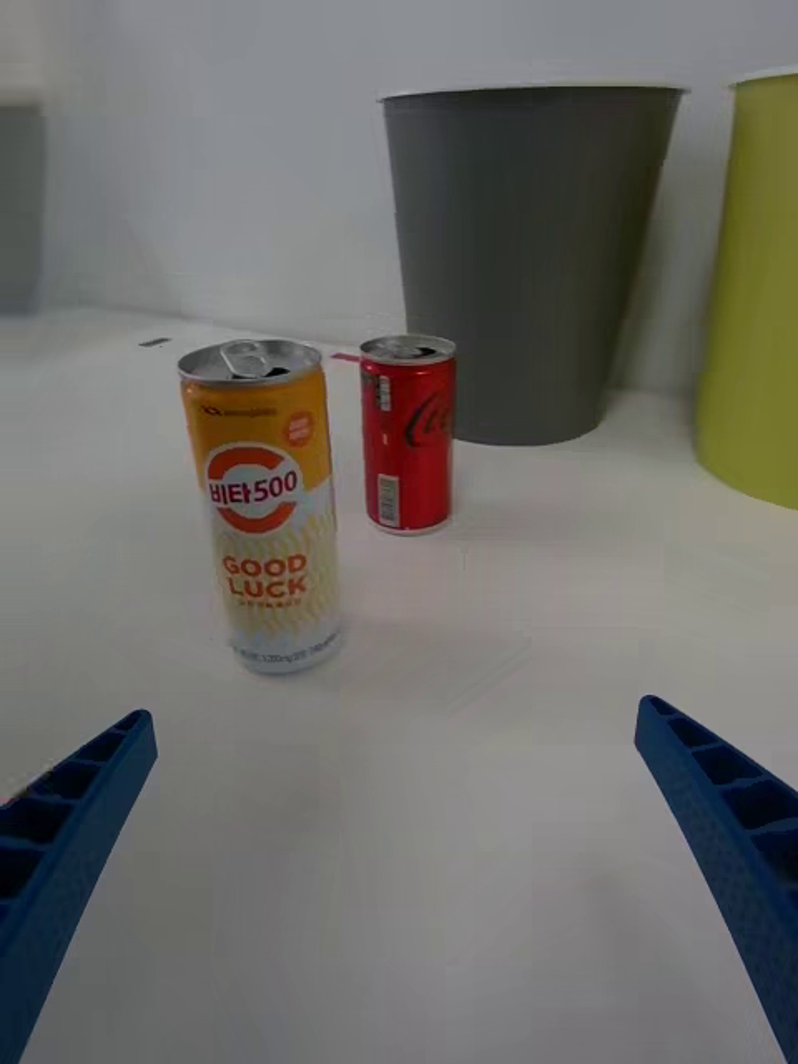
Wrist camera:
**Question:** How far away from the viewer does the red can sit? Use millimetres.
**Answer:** about 348 mm

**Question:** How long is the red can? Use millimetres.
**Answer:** about 113 mm

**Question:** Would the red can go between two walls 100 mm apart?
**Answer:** yes

